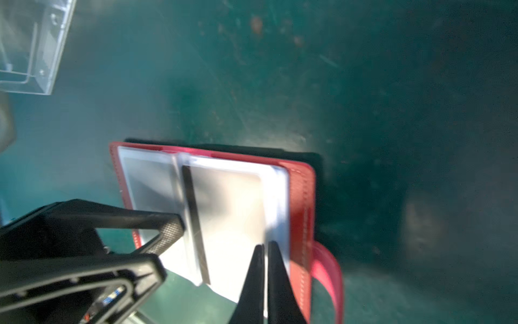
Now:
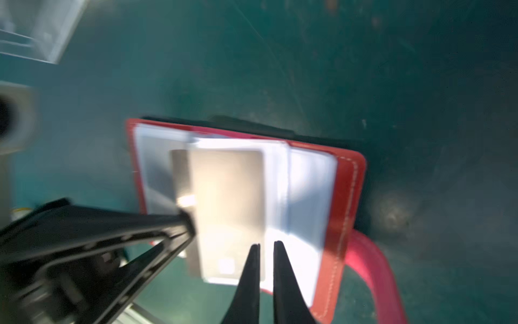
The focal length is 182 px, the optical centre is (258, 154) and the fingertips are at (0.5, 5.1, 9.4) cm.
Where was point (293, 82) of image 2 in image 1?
[235, 102]
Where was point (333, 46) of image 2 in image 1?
[264, 66]
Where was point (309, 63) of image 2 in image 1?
[246, 84]
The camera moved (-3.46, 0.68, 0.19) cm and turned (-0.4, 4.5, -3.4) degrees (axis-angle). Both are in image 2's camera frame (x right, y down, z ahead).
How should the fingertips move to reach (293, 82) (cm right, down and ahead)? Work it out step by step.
In image 1: (235, 102)
Lens distortion: small
Corrected for the turn = (235, 102) rotated by (0.4, -4.5, 3.4) degrees = (223, 98)
Disparity in x = 223 - 293 = -70 px
Pixels from centre = 223 - 258 = -35 px
Depth = (focal length * move right - pixels from centre * move ahead) / disparity = (182 * (-3.46) - (-35) * 0.19) / (-70) = (-629.72 - (-6.65)) / (-70) = -623.07 / (-70) = 8.9 cm
Right of the camera: about 1.7 cm
Down from the camera: about -3.3 cm
From the fingertips = (right, down, depth) - fingertips = (1.7, -3.3, 8.9) - (0.5, 5.1, 9.4) = (1.2, -8.4, -0.5) cm
Between the fingers? no
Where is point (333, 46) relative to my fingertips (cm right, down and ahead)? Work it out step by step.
In image 1: (264, 66)
Lens distortion: small
Corrected for the turn = (264, 66) rotated by (0.4, -4.5, 3.4) degrees = (255, 65)
Disparity in x = 255 - 333 = -78 px
Pixels from centre = 255 - 258 = -3 px
Depth = (focal length * move right - pixels from centre * move ahead) / disparity = (182 * (-3.46) - (-3) * 0.19) / (-78) = (-629.72 - (-0.57)) / (-78) = -629.15 / (-78) = 8.1 cm
Right of the camera: about 3.3 cm
Down from the camera: about -4.5 cm
From the fingertips = (right, down, depth) - fingertips = (3.3, -4.5, 8.1) - (0.5, 5.1, 9.4) = (2.8, -9.6, -1.3) cm
Between the fingers? no
